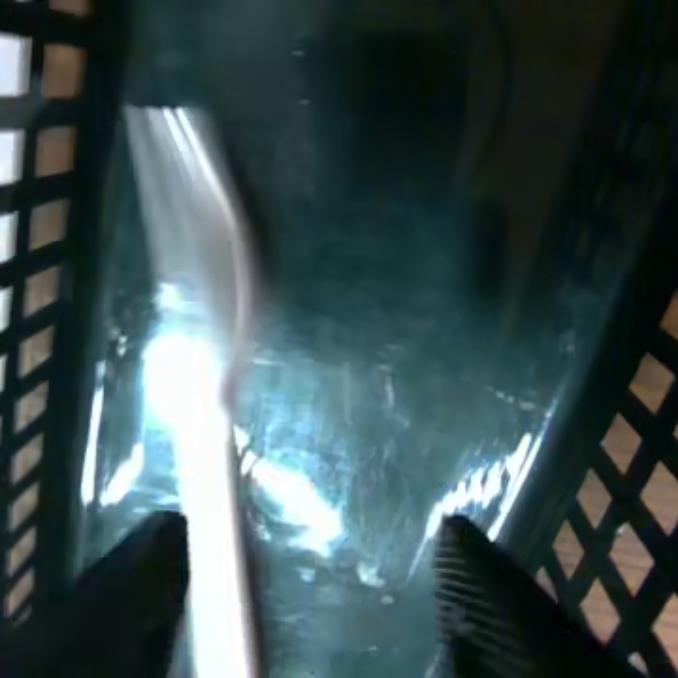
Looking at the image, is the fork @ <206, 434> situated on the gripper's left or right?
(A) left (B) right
A
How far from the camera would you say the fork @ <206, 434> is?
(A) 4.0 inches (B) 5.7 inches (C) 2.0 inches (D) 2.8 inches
B
